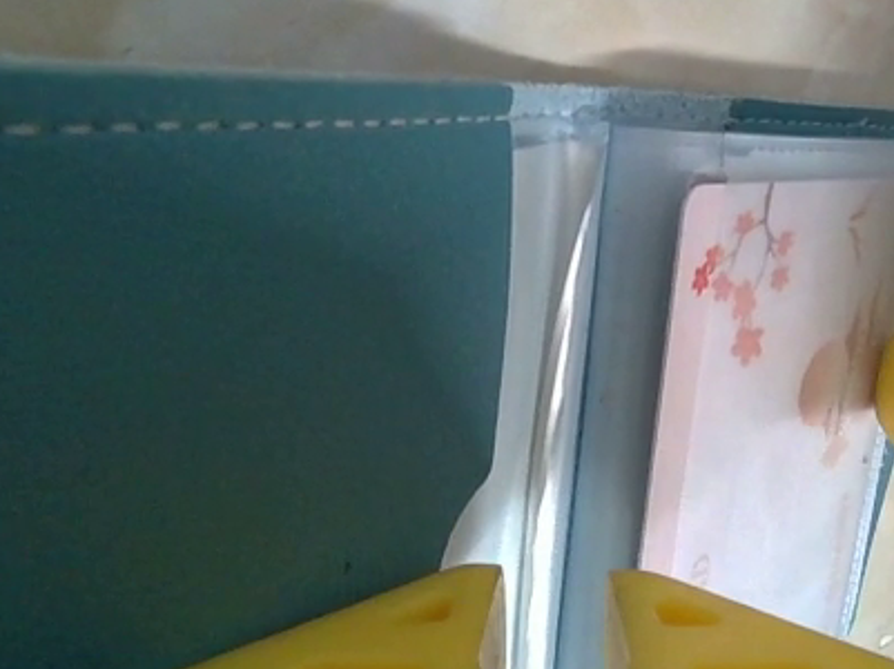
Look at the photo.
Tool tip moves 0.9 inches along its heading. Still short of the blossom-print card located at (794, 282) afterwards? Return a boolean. True
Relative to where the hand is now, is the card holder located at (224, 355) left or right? Left
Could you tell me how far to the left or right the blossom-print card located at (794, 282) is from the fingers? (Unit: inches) 1.2 inches to the right
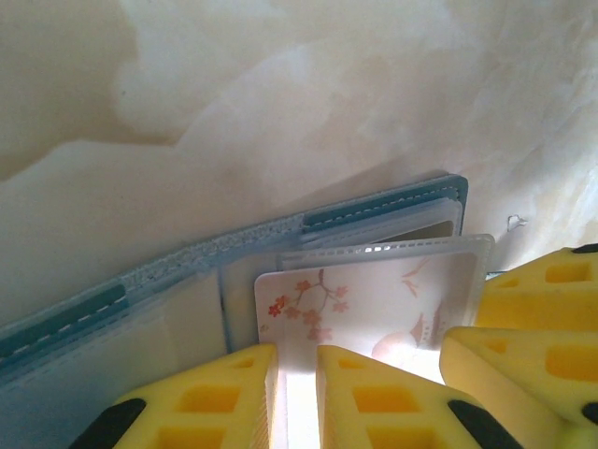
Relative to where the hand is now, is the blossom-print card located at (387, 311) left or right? Right
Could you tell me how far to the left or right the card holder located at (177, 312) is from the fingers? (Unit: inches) 1.0 inches to the left
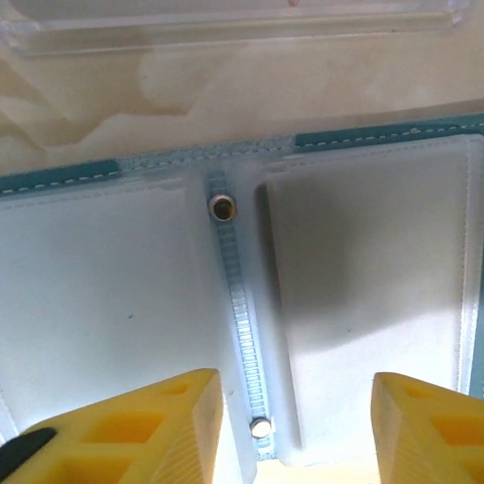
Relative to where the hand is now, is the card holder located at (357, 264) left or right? Right
